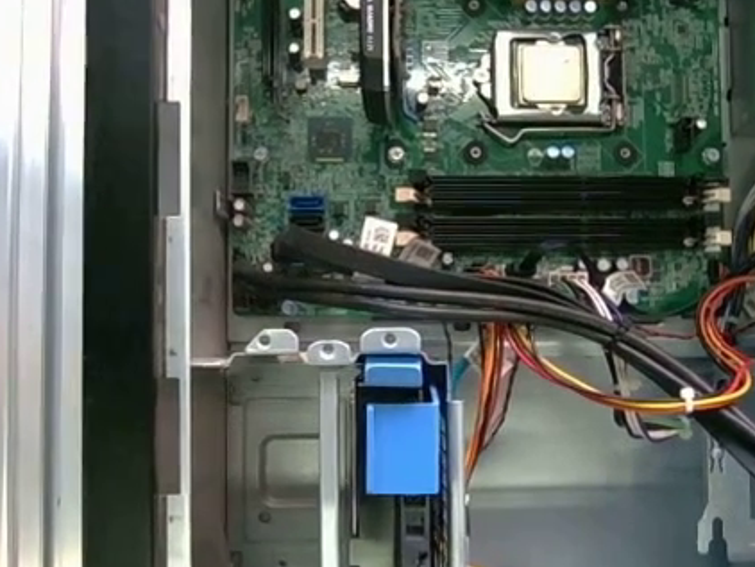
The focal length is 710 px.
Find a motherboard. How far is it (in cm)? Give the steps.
Pixel: (475, 84)
Edges: (231, 103), (721, 103)
Size in the image = 721 − 231 = 490 px
True size ≈ 24.4 cm
Depth = focal length × true size ÷ size in the image = 710 × 24.4 ÷ 490 = 35.4 cm
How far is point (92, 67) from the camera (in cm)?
18.8
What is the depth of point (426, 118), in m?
0.35
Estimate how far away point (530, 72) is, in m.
0.35
